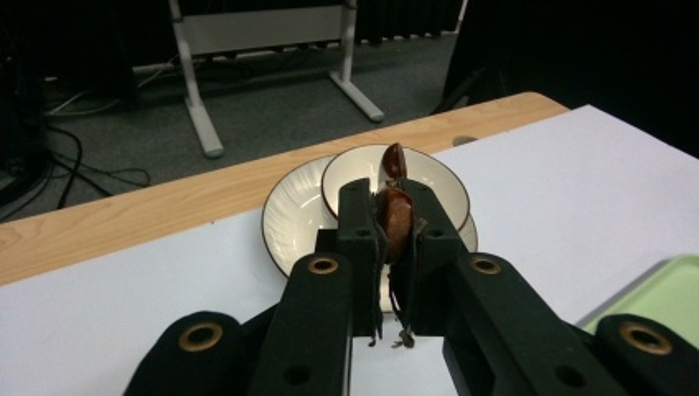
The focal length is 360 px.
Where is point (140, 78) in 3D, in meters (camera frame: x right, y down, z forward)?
(-1.015, -0.583, 1.728)

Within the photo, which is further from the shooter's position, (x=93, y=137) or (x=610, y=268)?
(x=93, y=137)

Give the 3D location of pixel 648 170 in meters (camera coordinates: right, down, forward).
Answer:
(0.382, -0.035, 0.454)

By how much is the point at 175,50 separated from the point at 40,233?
1778 mm

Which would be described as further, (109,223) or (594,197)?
(594,197)

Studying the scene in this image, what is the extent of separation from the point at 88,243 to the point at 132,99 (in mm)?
1526

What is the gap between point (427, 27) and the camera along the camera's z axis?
2.41m

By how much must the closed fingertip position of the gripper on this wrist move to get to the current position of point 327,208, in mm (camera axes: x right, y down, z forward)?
(-25, 0, 138)

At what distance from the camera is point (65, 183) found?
4.008ft

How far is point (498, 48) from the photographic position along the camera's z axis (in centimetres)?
136.5

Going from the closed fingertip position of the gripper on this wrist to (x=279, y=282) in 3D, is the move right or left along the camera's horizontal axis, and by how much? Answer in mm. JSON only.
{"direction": "left", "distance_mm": 66}

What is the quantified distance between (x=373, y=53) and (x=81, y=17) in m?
1.47

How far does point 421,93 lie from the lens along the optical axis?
1.89 metres

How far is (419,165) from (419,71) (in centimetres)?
195.6

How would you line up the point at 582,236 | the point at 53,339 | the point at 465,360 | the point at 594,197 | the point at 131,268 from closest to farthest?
the point at 465,360 → the point at 53,339 → the point at 131,268 → the point at 582,236 → the point at 594,197

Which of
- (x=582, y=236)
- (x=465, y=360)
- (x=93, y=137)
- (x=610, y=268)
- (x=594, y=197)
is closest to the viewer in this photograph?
(x=465, y=360)

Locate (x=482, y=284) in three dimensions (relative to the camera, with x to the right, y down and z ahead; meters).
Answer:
(0.025, 0.016, 0.067)

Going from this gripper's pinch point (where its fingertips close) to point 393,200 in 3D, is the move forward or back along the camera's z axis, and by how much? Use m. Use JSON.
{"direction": "back", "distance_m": 0.020}

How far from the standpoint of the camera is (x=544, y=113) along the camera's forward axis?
0.58 metres

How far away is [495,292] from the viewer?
64 mm

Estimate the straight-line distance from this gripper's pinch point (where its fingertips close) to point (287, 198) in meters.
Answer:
0.22

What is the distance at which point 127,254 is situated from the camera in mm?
295

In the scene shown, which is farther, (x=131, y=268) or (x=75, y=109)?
(x=75, y=109)

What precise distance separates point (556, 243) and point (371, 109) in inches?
54.79

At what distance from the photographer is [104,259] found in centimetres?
29.0

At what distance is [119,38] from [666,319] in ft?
5.84

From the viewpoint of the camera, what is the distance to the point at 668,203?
1.337 feet
